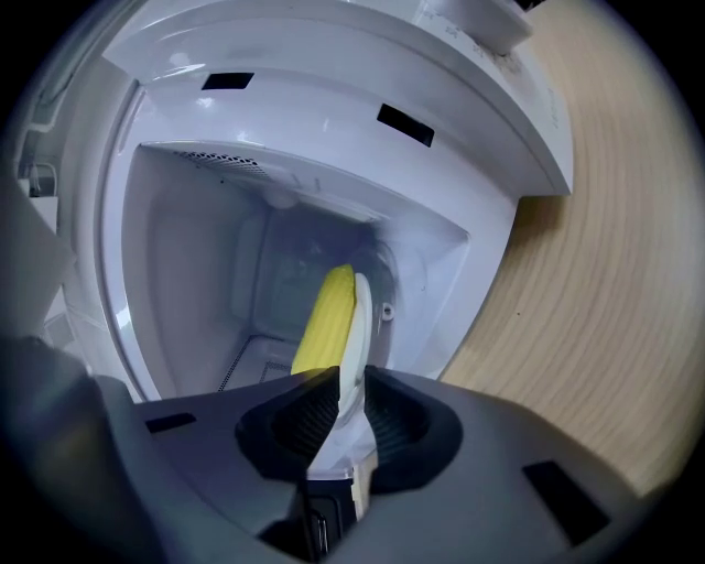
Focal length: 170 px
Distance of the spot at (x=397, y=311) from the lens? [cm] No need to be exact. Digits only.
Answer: 13
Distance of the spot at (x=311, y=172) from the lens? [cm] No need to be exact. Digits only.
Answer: 6
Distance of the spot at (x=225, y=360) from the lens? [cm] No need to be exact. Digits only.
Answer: 21
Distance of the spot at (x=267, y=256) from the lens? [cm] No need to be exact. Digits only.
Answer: 27
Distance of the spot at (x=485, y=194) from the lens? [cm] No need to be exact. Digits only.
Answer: 6
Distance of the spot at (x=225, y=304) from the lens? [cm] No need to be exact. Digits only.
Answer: 21
